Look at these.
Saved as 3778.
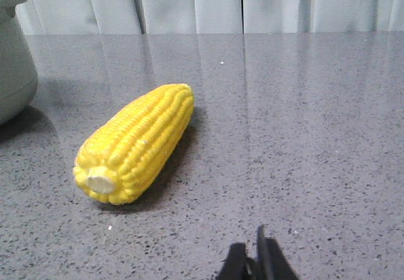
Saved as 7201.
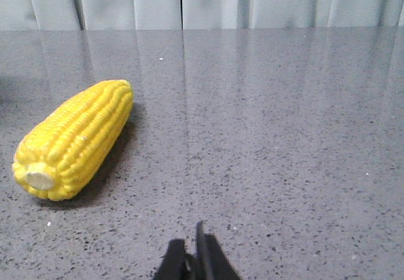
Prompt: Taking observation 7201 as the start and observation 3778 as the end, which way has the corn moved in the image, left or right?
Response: Right.

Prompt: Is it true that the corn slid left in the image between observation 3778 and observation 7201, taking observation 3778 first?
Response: Yes.

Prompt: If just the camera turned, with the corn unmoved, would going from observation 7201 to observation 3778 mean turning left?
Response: Yes.

